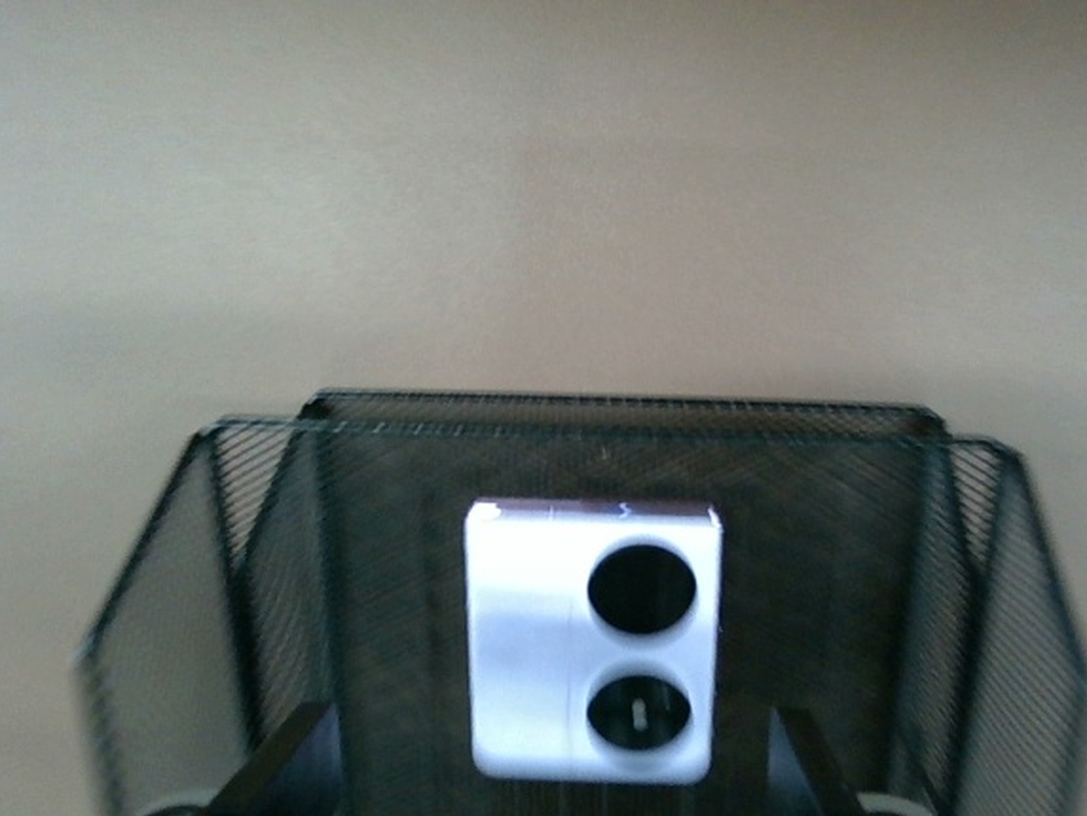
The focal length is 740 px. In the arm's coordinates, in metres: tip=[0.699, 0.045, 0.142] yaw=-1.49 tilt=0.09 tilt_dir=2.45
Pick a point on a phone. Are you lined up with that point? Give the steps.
Phone: pixel (590, 644)
Going straight down, the gripper lands at: (583, 626)
Gap right in the picture ~ 0.003 m
Gap up in the picture ~ -0.005 m
Picture right, in the arm's axes = (cos(yaw), sin(yaw)) = (cos(-1.49), sin(-1.49)) = (0.081, -0.997)
Picture up, in the arm's axes = (-sin(yaw), cos(yaw)) = (0.997, 0.081)
Move = gap right * picture right + gap up * picture up = 0.003 * (0.081, -0.997) + (-0.005) * (0.997, 0.081) = (-0.005, -0.003) m
Goal = tip + move = (0.699, 0.045) + (-0.005, -0.003) = (0.694, 0.042) m
Distance to move = sqrt((-0.005)**2 + (-0.003)**2) = 0.006 m
Lined up (within 0.02 m)? 0.006 < 0.02, so yes
